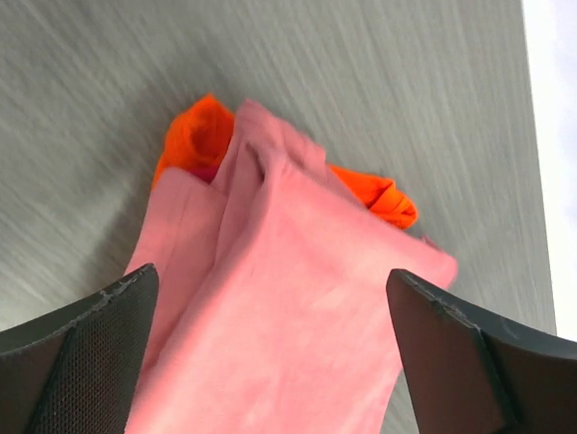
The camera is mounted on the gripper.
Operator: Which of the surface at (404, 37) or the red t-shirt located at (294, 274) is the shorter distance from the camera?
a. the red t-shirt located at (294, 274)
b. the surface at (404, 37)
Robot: a. the red t-shirt located at (294, 274)
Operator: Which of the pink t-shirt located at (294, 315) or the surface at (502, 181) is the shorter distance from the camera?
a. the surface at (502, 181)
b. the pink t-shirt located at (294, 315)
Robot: b. the pink t-shirt located at (294, 315)
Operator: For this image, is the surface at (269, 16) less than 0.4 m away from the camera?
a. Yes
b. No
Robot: a. Yes
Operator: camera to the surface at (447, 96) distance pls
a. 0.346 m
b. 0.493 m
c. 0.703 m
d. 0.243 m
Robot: a. 0.346 m
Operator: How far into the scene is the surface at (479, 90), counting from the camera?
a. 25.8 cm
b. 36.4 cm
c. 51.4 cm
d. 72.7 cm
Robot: b. 36.4 cm
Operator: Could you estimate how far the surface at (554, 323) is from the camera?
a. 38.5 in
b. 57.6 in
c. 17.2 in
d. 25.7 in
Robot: d. 25.7 in
